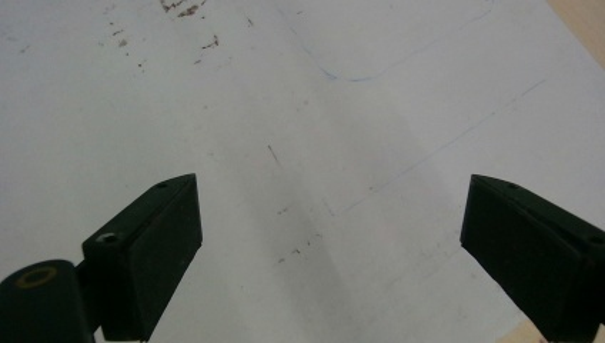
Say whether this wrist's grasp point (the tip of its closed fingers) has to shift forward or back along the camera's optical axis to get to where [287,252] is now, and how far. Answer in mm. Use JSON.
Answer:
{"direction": "forward", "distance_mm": 89}

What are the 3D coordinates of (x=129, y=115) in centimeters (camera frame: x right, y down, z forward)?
(-12.1, -3.9, 21.5)

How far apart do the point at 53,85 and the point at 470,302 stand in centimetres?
32.0

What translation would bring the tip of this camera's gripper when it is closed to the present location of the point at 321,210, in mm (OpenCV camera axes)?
(4, 20, 96)

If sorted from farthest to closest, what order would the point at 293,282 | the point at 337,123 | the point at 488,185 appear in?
the point at 337,123
the point at 293,282
the point at 488,185

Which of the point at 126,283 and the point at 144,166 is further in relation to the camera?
the point at 144,166

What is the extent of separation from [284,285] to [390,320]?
7.0 centimetres

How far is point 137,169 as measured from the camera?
207 mm

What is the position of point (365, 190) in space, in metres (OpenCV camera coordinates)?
(0.044, 0.013, 0.213)

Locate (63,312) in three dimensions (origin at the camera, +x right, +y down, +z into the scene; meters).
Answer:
(-0.039, 0.023, 0.051)

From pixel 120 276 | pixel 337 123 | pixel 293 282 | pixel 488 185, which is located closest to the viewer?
pixel 120 276

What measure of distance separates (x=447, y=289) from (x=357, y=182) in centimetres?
9.1

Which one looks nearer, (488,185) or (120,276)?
(120,276)

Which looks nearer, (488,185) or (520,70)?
(488,185)

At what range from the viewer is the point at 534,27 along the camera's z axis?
0.25 meters

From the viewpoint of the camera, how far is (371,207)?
211mm

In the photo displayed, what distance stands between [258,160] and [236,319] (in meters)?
0.10

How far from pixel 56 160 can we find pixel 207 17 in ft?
0.48

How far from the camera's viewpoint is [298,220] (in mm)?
206

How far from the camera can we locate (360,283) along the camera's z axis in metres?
0.20

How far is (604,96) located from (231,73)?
289 mm

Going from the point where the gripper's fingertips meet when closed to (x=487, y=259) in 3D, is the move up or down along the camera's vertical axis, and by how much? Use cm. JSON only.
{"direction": "down", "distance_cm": 1.8}

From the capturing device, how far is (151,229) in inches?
2.76

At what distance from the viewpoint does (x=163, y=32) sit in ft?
0.76

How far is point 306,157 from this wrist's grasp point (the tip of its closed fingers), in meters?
0.10

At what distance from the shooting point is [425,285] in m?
0.20

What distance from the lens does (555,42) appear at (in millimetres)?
251
